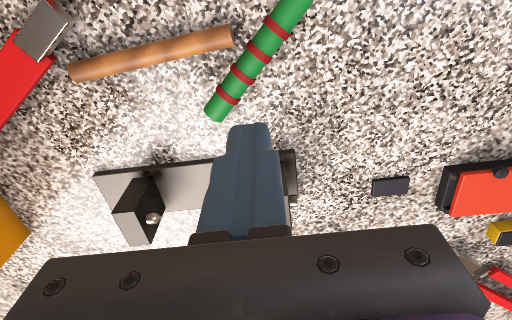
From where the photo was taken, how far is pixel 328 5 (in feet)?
0.942

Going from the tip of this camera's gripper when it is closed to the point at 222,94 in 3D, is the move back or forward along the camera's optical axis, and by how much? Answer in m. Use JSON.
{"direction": "forward", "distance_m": 0.171}

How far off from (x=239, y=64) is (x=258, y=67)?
2.1 cm

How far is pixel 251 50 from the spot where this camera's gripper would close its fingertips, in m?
0.181

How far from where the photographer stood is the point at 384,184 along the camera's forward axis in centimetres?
40.0

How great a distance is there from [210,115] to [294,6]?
14.6 centimetres

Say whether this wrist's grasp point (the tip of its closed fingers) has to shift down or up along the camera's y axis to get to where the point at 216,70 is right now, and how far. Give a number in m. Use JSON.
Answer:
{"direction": "up", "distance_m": 0.094}

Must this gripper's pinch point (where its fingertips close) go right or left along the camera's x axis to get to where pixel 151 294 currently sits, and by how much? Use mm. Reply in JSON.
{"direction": "left", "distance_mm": 20}

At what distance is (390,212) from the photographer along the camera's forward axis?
0.440 metres

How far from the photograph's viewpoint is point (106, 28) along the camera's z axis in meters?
0.301

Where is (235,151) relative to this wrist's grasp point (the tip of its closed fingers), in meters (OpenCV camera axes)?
(-0.007, 0.004, -0.031)

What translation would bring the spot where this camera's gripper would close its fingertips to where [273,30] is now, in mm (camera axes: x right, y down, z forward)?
(20, -123, 133)

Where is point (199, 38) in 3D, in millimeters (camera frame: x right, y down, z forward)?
(-57, -122, 286)

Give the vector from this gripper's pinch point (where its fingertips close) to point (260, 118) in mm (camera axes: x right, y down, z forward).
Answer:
(8, -44, 202)

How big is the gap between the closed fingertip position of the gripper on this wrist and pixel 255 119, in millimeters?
207

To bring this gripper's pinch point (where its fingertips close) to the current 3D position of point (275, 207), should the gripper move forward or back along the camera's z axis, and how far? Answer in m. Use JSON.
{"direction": "back", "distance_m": 0.064}

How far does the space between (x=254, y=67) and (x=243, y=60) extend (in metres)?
0.014

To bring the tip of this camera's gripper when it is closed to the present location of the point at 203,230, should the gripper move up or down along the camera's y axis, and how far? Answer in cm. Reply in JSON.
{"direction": "down", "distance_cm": 2.8}

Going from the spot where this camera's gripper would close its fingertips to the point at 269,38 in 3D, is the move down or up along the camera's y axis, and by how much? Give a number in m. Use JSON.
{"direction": "up", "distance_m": 0.117}

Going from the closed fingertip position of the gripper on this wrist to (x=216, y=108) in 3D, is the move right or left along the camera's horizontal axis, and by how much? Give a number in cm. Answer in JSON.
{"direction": "left", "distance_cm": 4.4}
